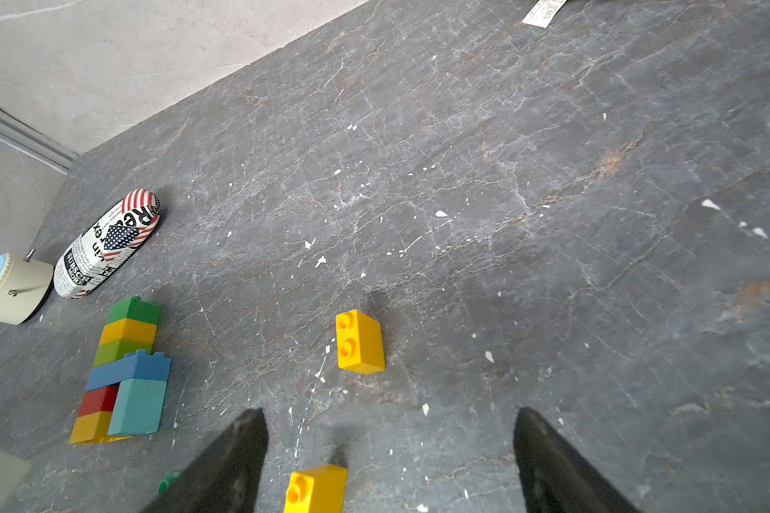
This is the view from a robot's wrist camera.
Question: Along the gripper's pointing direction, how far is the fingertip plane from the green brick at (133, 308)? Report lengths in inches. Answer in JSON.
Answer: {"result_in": 7}

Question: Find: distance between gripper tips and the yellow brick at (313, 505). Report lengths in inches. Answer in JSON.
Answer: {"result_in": 5}

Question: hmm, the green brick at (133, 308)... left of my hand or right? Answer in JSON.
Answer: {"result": "left"}

